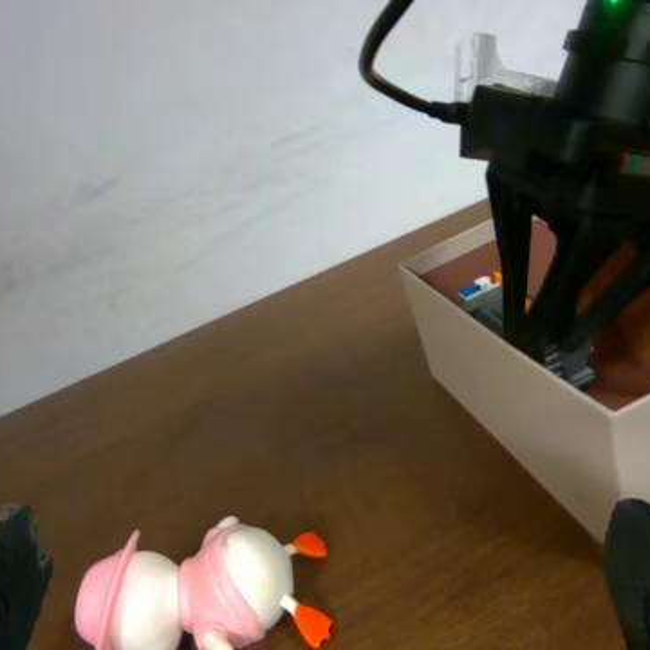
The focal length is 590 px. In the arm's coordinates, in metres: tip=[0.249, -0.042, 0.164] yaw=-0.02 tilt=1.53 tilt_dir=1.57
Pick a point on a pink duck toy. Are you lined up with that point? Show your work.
Pink duck toy: pixel (217, 598)
Spot straight below the gripper: below the picture
Offset right in the picture ≈ -0.102 m
Offset up in the picture ≈ 0.108 m
Picture right, in the arm's axes = (cos(yaw), sin(yaw)) = (cos(-0.02), sin(-0.02)) = (1.000, -0.020)
Picture up, in the arm's axes = (-sin(yaw), cos(yaw)) = (0.020, 1.000)
Move = offset right × picture right + offset up × picture up = -0.102 × (1.000, -0.020) + 0.108 × (0.020, 1.000) = (-0.100, 0.110) m
Target = tip + move = (0.249, -0.042) + (-0.100, 0.110) = (0.149, 0.068) m
Distance to move = √((-0.100)² + 0.110²) = 0.149 m
Lined up (within 0.02 m)? 0.149 ≥ 0.02, so no
